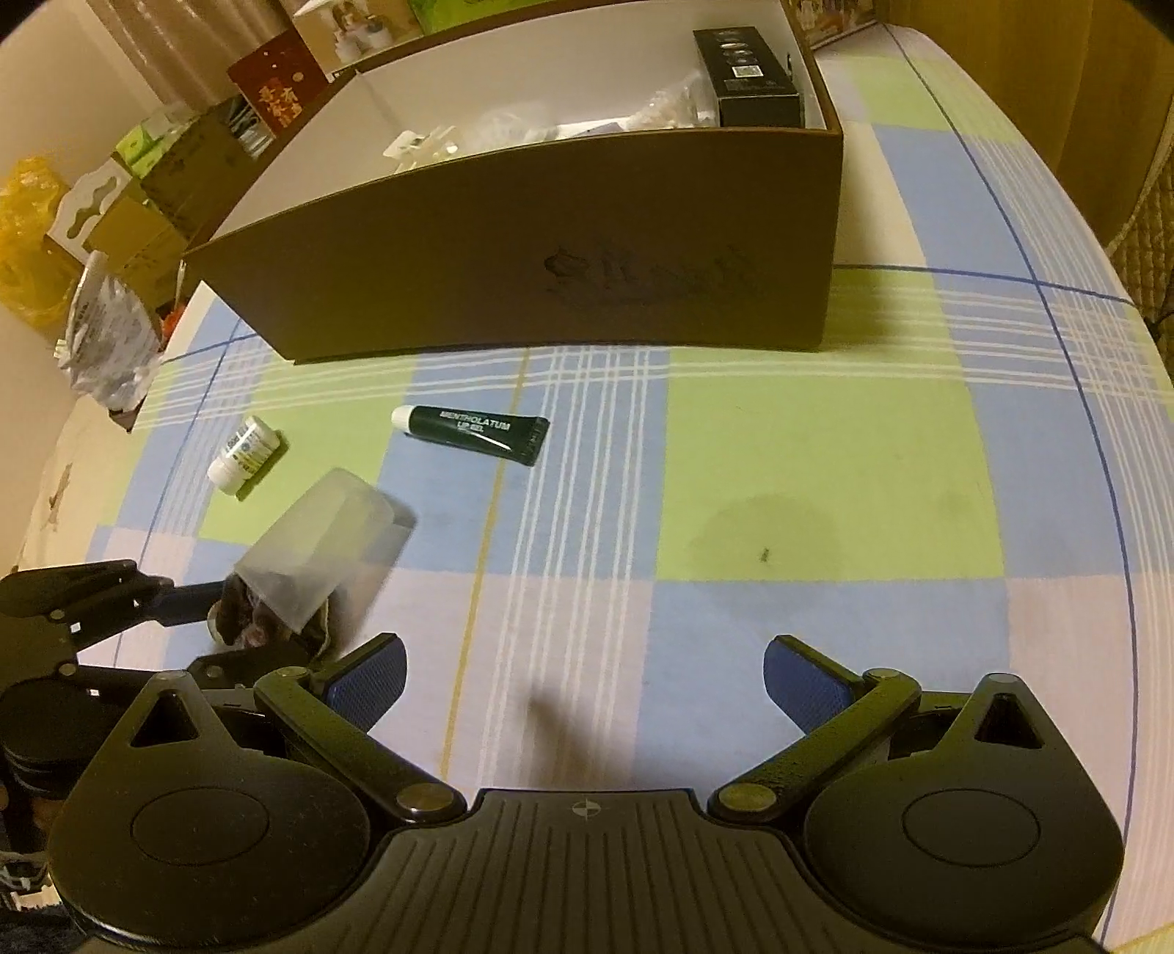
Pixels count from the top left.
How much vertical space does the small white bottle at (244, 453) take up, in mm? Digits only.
27
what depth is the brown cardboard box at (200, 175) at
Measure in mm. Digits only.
842
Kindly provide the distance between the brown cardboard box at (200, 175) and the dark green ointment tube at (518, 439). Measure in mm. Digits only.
1259
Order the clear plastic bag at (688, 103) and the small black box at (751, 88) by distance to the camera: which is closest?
small black box
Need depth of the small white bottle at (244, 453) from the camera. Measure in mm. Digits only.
282
